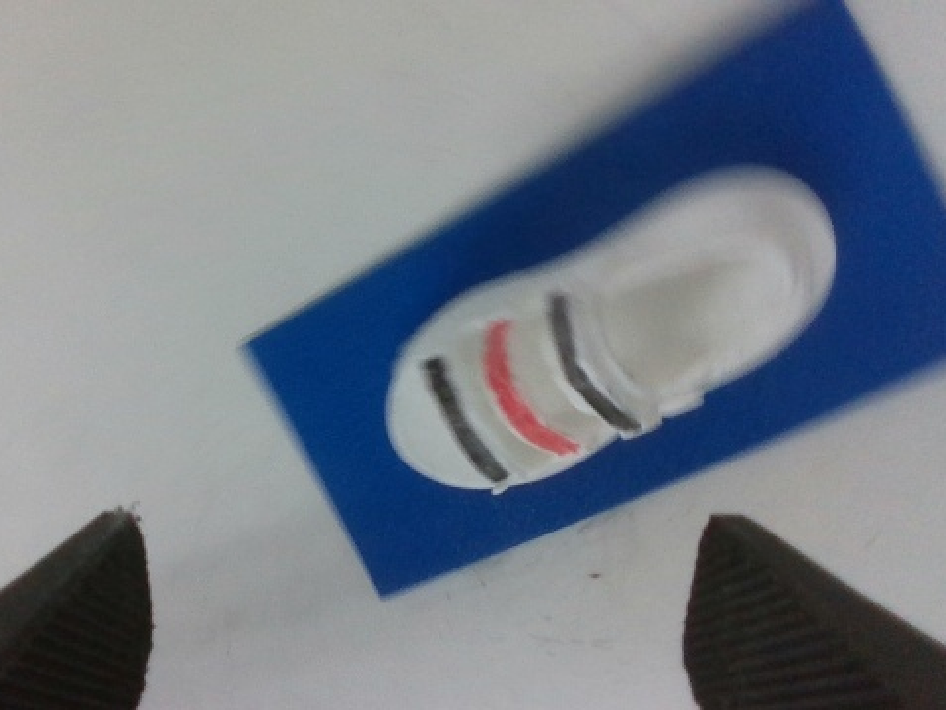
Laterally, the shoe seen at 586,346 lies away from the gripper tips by 4.8 centimeters right.
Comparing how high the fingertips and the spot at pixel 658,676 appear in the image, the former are higher.
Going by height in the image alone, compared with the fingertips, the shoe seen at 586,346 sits higher.
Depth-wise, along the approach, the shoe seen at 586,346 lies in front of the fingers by 10.4 centimeters.
